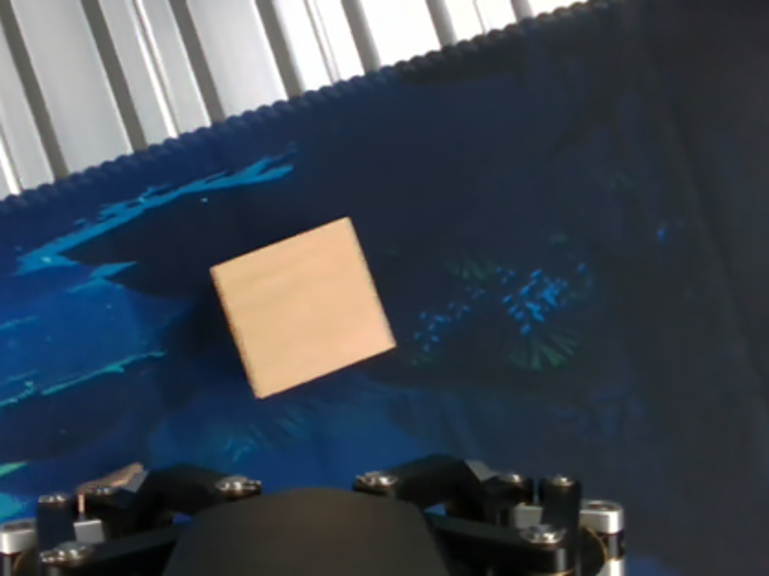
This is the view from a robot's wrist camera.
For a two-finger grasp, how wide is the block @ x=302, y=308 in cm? Somewhere near 6.3 cm.
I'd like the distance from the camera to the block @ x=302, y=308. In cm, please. I'd say 34.8 cm.
